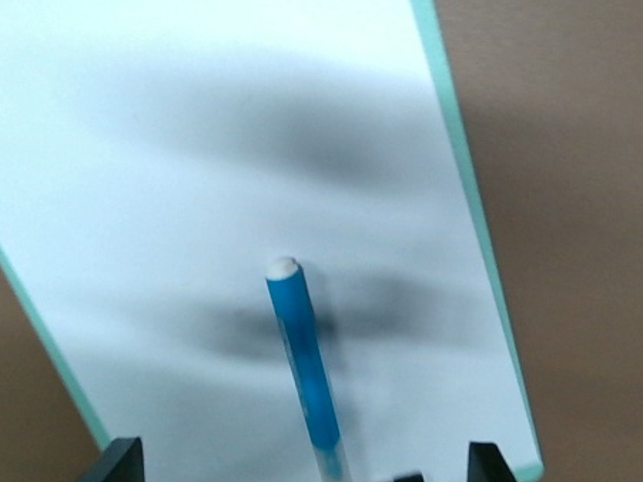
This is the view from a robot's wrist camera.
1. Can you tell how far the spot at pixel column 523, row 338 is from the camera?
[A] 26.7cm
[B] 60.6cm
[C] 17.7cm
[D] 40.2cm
[A]
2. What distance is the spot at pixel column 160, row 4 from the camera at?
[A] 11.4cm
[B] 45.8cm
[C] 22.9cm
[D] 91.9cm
[C]
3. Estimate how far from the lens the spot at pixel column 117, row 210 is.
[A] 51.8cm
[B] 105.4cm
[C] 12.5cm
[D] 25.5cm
[D]
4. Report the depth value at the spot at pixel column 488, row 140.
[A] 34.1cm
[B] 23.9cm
[B]
